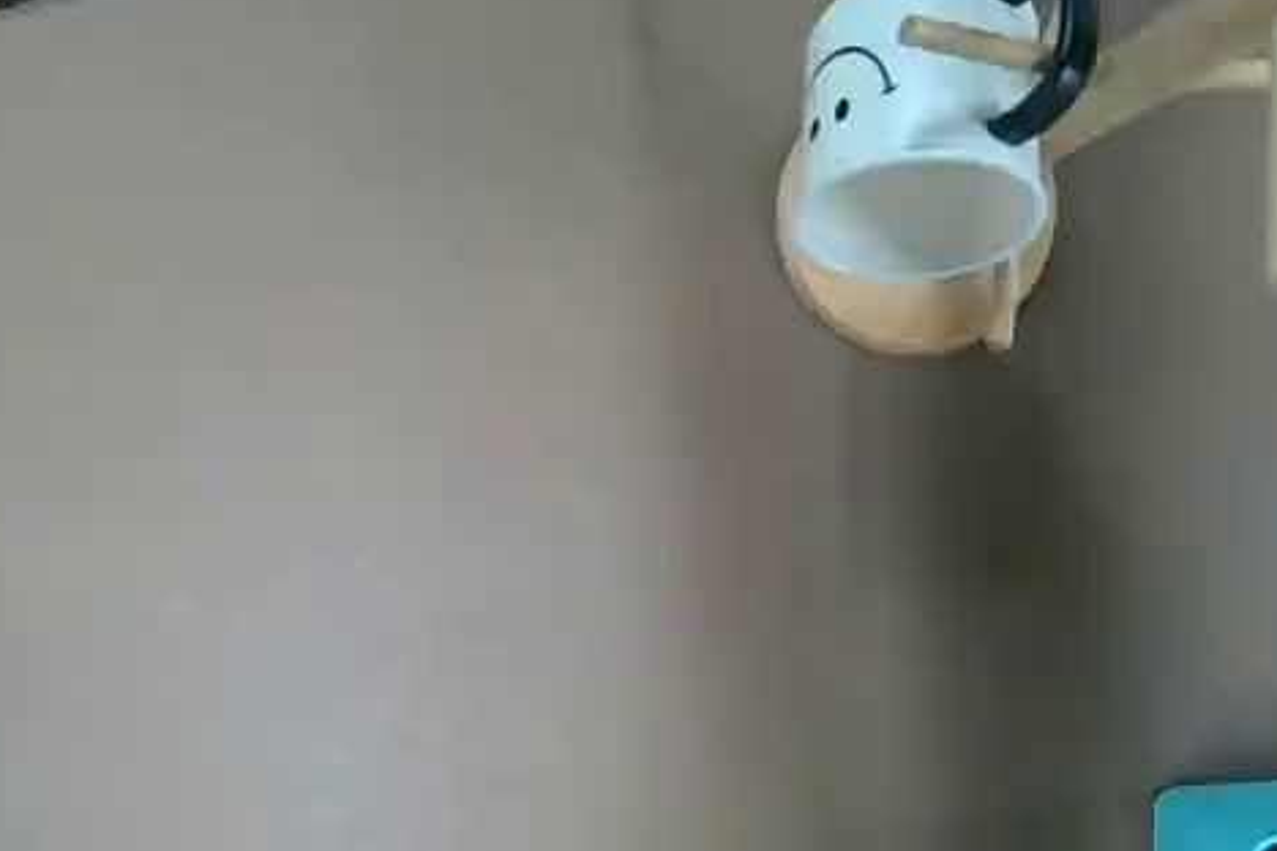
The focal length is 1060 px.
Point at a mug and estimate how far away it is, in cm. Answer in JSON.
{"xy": [926, 189], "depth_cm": 38.9}
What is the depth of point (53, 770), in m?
0.617
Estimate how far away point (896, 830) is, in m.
0.618
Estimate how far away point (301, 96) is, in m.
0.576
